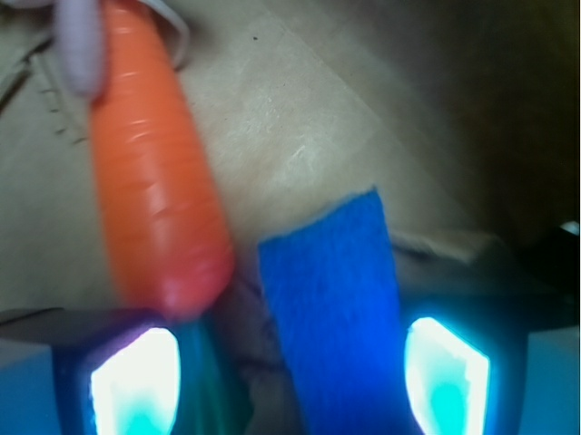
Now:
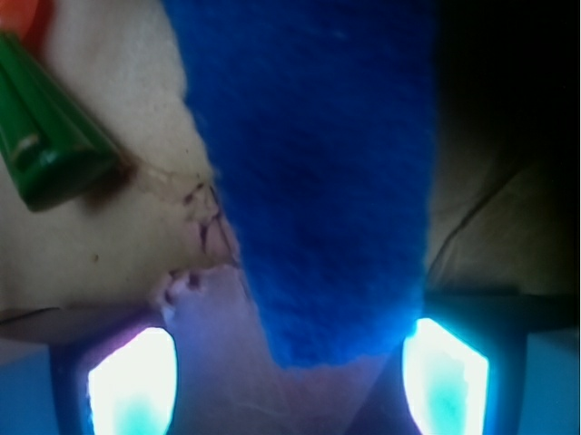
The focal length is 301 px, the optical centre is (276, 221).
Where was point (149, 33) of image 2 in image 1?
[270, 189]
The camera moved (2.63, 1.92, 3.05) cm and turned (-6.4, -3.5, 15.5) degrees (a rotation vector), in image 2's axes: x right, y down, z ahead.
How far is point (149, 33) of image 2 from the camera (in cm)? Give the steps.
Same point in image 1: (270, 189)
Lens distortion: too large to triangulate
Depth by eye ≈ 5.9 cm
